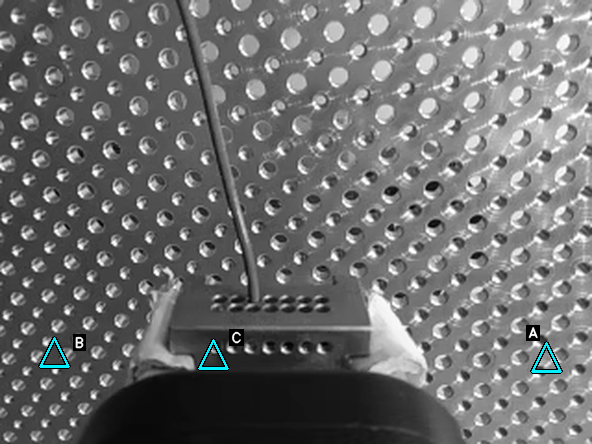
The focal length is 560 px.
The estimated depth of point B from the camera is 33.3 cm.
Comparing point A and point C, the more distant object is point A.
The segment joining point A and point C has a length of 25.5 cm.
